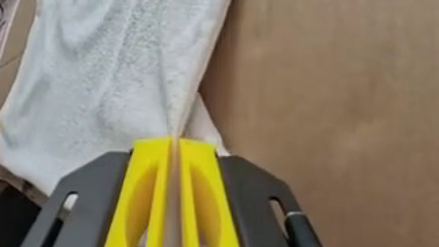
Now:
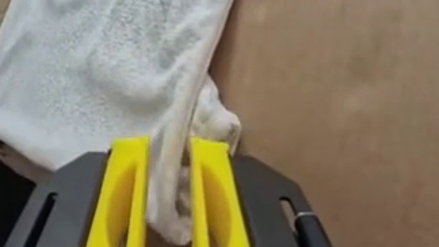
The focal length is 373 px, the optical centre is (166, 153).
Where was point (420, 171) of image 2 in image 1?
[422, 210]
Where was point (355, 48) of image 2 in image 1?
[351, 84]
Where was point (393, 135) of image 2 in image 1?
[394, 173]
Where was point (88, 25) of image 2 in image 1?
[99, 69]
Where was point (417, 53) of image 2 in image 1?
[413, 86]
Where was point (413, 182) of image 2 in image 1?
[416, 221]
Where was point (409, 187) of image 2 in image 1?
[412, 227]
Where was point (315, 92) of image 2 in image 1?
[315, 133]
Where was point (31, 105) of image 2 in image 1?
[54, 149]
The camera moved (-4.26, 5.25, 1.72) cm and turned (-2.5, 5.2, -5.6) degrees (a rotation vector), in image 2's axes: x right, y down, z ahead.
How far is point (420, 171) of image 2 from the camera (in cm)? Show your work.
In image 1: (422, 210)
Lens distortion: too large to triangulate
Depth by eye ≈ 36.6 cm
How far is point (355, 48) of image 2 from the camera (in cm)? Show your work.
In image 1: (351, 84)
Lens distortion: too large to triangulate
Depth by eye ≈ 45.3 cm
